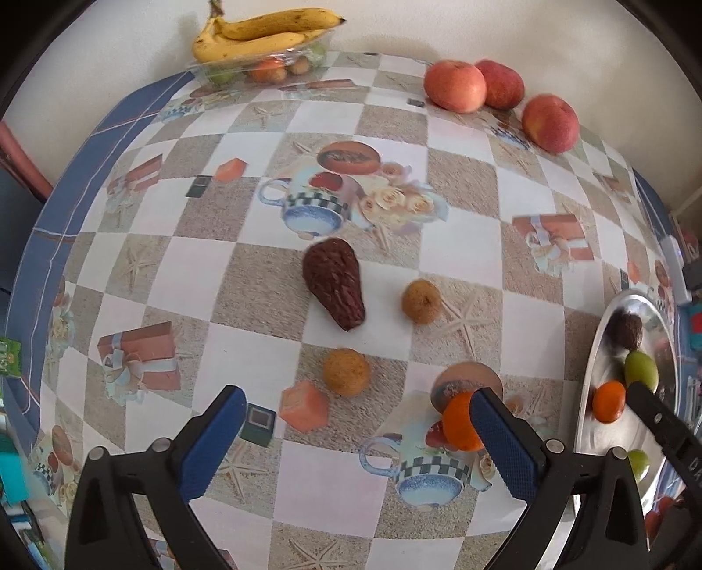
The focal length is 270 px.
What's the distance between the smooth round orange at (456, 423) and the wrinkly brown fruit at (334, 283)? Reply in plain English.
The 3D distance between the smooth round orange at (456, 423) and the wrinkly brown fruit at (334, 283) comes to 10.4cm.
What width must the gripper clear to close on the wrinkly brown fruit at (334, 283)? Reply in plain English.
The real width of the wrinkly brown fruit at (334, 283) is roughly 2.9cm.
Along the viewing direction, how far away is the table at (461, 228)? Reply in plain English.
The camera is separated from the table at (461, 228) by 19.0cm.
The wrinkly brown fruit at (334, 283) — real length? Reply in plain English.
The real-world length of the wrinkly brown fruit at (334, 283) comes to approximately 5.3cm.
Tell me how far into the scene the smooth round orange at (456, 423) sits, measured from the camera. Reply in plain English.
The photo places the smooth round orange at (456, 423) at a depth of 13.1cm.
